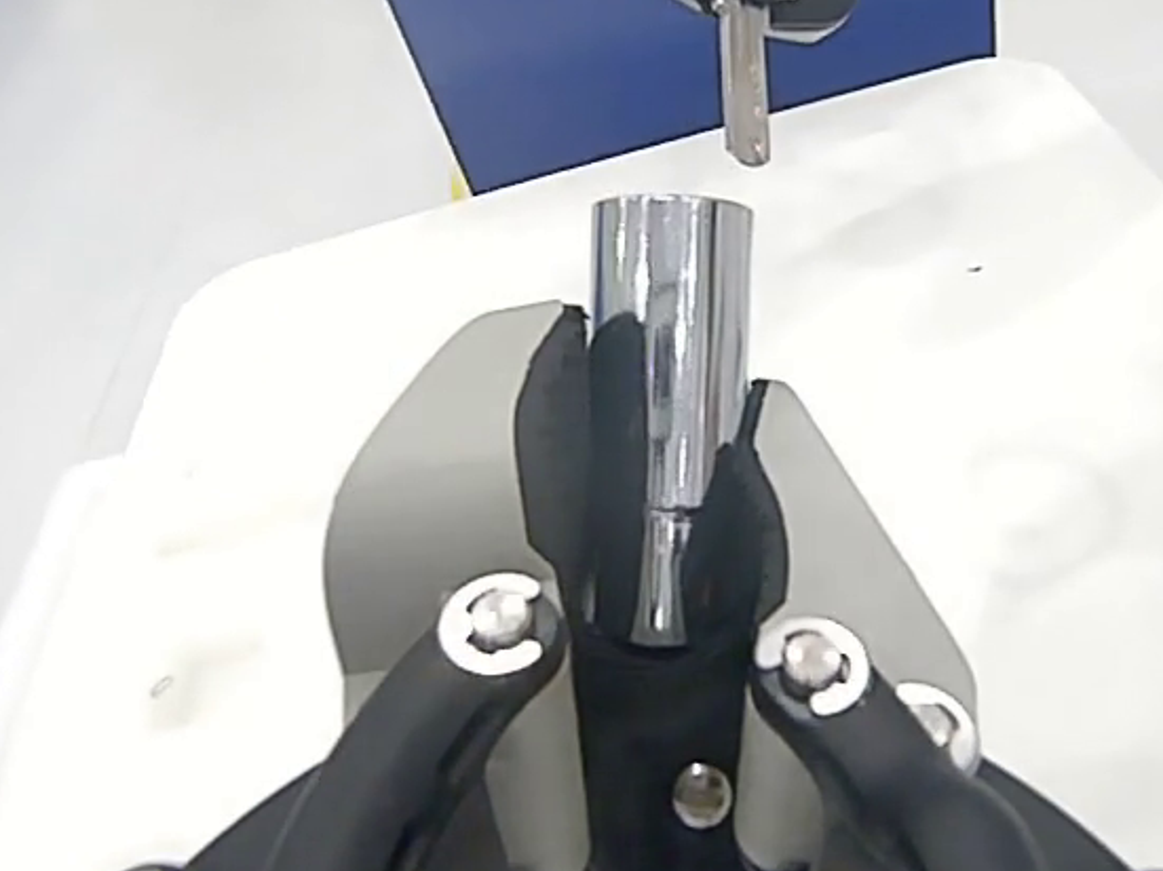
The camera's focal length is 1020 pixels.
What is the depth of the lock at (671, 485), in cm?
11.9
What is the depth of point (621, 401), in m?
0.113
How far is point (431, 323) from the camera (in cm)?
59.9
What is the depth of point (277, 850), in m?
0.072
